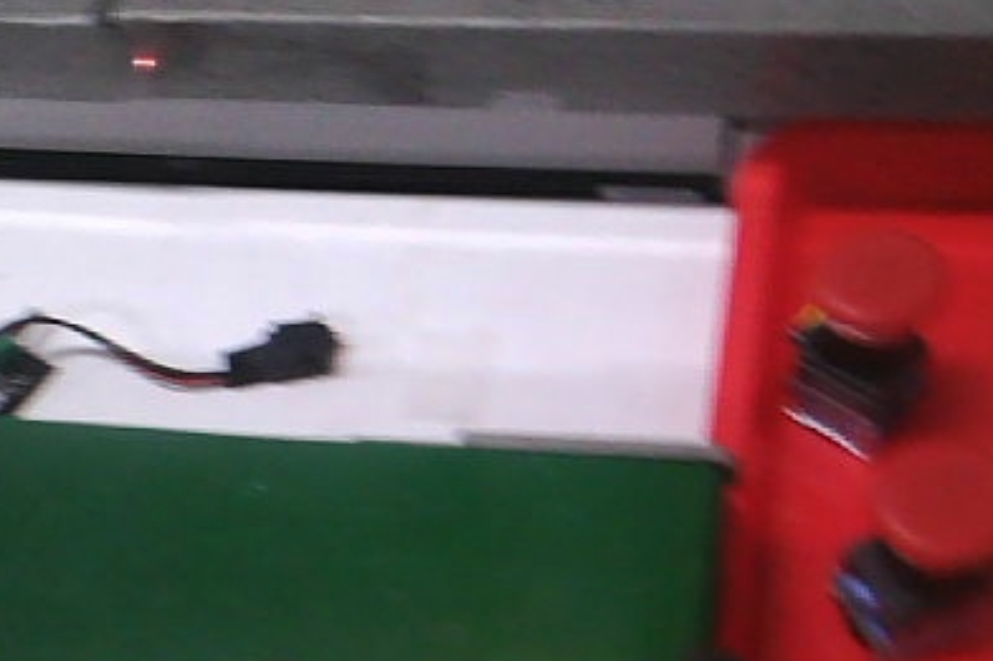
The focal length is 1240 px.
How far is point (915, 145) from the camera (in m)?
0.44
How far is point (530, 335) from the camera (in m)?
0.46
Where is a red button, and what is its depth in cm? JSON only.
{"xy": [943, 495], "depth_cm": 32.0}
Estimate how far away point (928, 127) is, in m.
0.43
